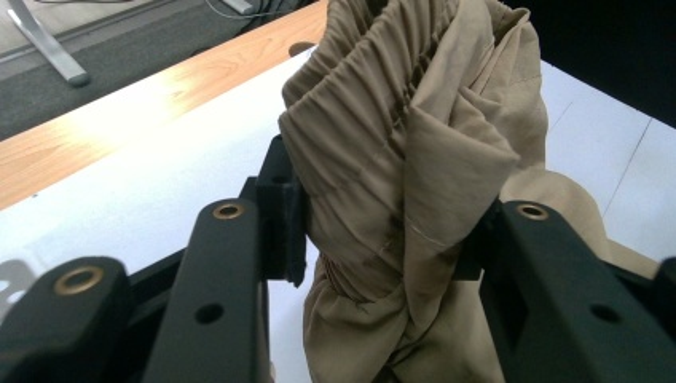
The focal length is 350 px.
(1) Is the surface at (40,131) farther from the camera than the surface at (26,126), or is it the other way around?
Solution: the surface at (26,126)
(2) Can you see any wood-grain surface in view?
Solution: Yes, along the table edge.
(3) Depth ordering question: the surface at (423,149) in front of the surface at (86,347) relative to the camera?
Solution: no
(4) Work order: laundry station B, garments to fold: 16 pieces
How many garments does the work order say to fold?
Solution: The work order says to fold 16 pieces.
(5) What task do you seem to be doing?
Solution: Handling a piece of clothing
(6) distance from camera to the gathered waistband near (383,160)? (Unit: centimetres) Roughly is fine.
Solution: ~8 cm
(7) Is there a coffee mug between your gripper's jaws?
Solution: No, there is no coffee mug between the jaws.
